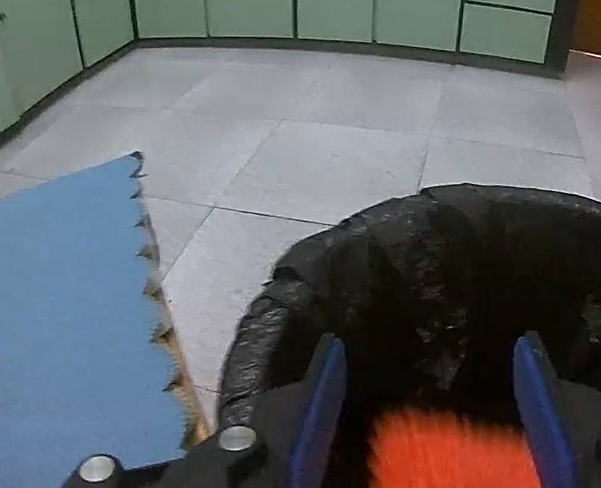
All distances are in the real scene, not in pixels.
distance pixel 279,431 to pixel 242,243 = 1.02 metres
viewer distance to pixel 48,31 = 1.70 metres
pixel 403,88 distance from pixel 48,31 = 1.48 metres
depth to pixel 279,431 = 0.09 metres
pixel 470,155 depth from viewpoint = 1.30 metres
